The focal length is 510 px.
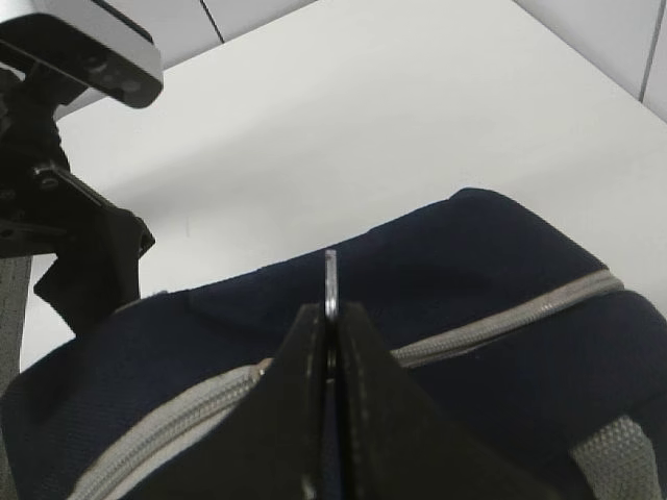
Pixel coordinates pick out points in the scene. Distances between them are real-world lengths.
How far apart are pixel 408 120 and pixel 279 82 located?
0.641 feet

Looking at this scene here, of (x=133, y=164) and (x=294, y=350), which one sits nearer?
(x=294, y=350)

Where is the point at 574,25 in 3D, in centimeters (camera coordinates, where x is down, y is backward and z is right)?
(-20.4, -51.2, 23.7)

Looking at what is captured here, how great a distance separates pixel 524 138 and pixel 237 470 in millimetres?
468

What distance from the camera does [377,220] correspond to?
463mm

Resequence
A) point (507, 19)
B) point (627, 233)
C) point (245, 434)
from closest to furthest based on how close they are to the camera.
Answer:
1. point (245, 434)
2. point (627, 233)
3. point (507, 19)

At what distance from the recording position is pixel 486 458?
6.3 cm

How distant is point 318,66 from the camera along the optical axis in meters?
0.641

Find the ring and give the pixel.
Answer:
(330, 282)

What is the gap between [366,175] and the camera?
19.73 inches

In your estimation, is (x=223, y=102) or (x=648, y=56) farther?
(x=223, y=102)

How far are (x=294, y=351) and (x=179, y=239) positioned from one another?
17.80 inches

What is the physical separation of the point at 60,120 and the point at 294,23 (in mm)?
364

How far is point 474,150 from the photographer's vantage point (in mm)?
482

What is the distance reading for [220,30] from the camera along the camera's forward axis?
2.370ft

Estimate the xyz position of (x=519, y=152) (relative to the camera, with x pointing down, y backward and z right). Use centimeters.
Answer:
(-7.1, -46.5, 16.6)

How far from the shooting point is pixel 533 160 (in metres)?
0.454

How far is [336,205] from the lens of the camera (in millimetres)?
488
